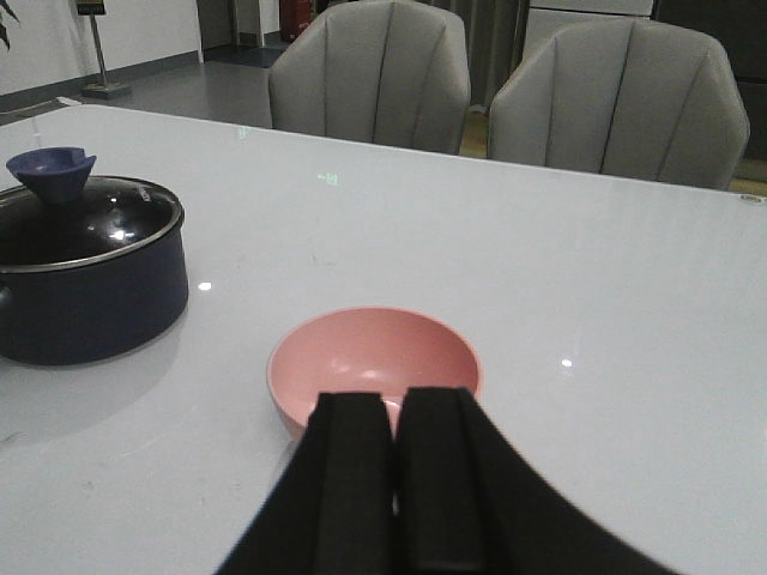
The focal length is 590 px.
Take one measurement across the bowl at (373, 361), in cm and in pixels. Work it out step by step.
Actual size ≈ 13.3 cm
Edges: (267, 376), (479, 363)
Size in pixels = sqrt((479 - 267)^2 + (376 - 363)^2) = 212 px
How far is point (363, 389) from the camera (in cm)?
41.1
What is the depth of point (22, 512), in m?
0.333
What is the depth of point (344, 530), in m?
0.074
